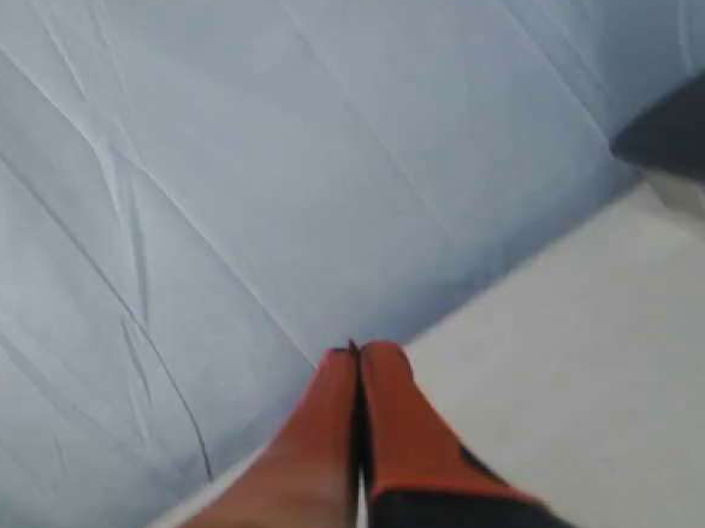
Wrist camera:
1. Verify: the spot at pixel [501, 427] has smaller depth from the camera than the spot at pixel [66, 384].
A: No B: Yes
B
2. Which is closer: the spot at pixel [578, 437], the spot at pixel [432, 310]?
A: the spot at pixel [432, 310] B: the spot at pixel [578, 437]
B
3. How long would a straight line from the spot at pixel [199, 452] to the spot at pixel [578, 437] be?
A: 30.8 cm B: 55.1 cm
B
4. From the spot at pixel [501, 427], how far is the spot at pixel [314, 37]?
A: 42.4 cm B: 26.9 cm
A
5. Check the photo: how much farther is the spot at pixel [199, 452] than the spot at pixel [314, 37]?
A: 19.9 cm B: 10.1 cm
A
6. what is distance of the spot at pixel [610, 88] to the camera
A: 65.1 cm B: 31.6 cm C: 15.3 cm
A
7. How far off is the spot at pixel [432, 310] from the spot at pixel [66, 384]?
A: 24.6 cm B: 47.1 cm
B
